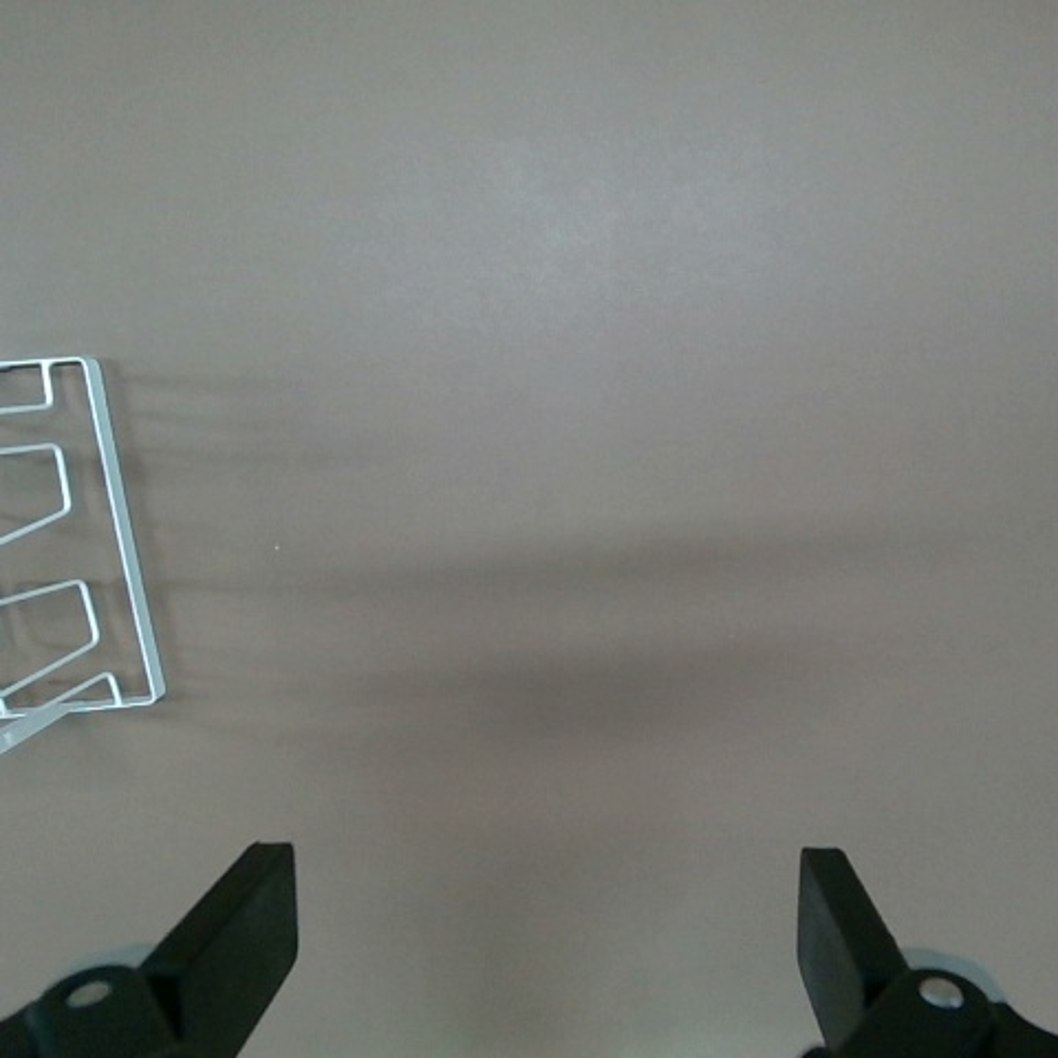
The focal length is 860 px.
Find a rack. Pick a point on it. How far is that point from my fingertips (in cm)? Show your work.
Where the fingertips would meet: pixel (552, 861), depth: about 16.4 cm
Rack: pixel (25, 552), depth: about 55.2 cm
Forward = object depth - fingertip depth = 55.2 - 16.4 = 38.8 cm
Right of the fingertips: about -36.8 cm
Down from the fingertips: about -5.3 cm
Distance = sqrt(forward^2 + right^2 + down^2) = sqrt(38.8^2 + (-36.8)^2 + (-5.3)^2) = 53.7 cm
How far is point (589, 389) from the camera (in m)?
0.532
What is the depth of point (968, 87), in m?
0.495
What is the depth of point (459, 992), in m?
0.621
